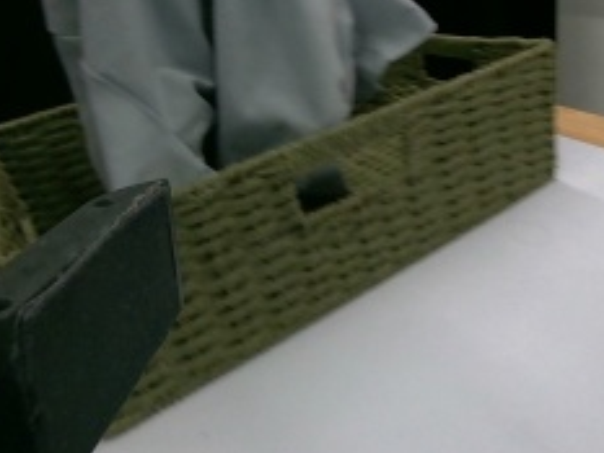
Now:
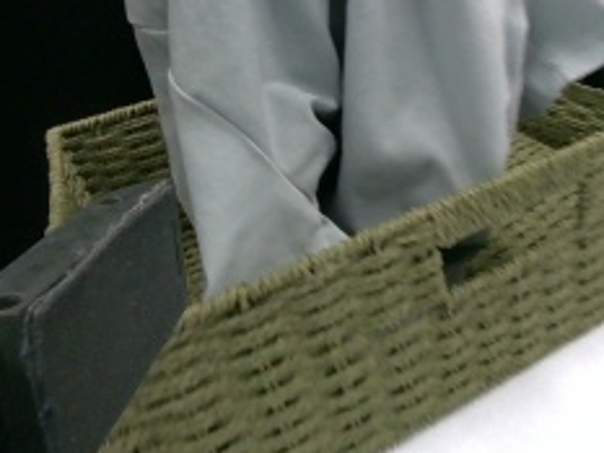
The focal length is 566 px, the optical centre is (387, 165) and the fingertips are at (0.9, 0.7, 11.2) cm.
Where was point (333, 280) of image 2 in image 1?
[211, 202]
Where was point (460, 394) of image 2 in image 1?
[325, 302]
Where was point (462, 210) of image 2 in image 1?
[307, 151]
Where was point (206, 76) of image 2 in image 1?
[109, 59]
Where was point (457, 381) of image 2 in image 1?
[321, 291]
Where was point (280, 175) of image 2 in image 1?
[170, 132]
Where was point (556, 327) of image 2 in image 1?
[399, 250]
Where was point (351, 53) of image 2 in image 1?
[218, 43]
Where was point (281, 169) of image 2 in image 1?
[170, 128]
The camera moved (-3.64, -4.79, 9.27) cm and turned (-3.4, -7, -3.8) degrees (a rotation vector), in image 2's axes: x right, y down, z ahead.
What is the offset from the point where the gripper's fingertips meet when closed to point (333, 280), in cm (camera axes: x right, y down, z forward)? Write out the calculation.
Match in image 1: (211, 202)
Lens distortion: small
Corrected for the turn = (211, 202) rotated by (3.4, 7, 3.8) degrees = (284, 159)
Parallax in y = 159 - 280 = -121 px
Pixels from centre = 159 - 165 = -6 px
Depth = (focal length * move down - pixels from centre * move ahead) / parallax = (566 * (-4.79) - (-6) * 9.27) / (-121) = (-2711.14 - (-55.62)) / (-121) = -2655.52 / (-121) = 21.9 cm
Right of the camera = (x - centre x) * depth / focal length = (333 - 387) * 21.9 / 566 = -2.1 cm
Down from the camera = (y - centre y) * depth / focal length = (280 - 165) * 21.9 / 566 = 4.4 cm
Offset = (right, down, depth) - fingertips = (-2.1, 4.4, 21.9) - (0.9, 0.7, 11.2) = (-3.0, 3.7, 10.7) cm
Between the fingers? no
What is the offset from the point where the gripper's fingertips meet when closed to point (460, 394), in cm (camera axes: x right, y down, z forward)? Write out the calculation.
Match in image 1: (325, 302)
Lens distortion: small
Corrected for the turn = (325, 302) rotated by (3.4, 7, 3.8) degrees = (387, 264)
Parallax in y = 264 - 394 = -130 px
Pixels from centre = 264 - 165 = 99 px
Depth = (focal length * move down - pixels from centre * move ahead) / parallax = (566 * (-4.79) - 99 * 9.27) / (-130) = (-2711.14 - 917.73) / (-130) = -3628.87 / (-130) = 27.9 cm
Right of the camera = (x - centre x) * depth / focal length = (460 - 387) * 27.9 / 566 = 3.6 cm
Down from the camera = (y - centre y) * depth / focal length = (394 - 165) * 27.9 / 566 = 11.3 cm
Offset = (right, down, depth) - fingertips = (3.6, 11.3, 27.9) - (0.9, 0.7, 11.2) = (2.7, 10.6, 16.7) cm
Between the fingers? no
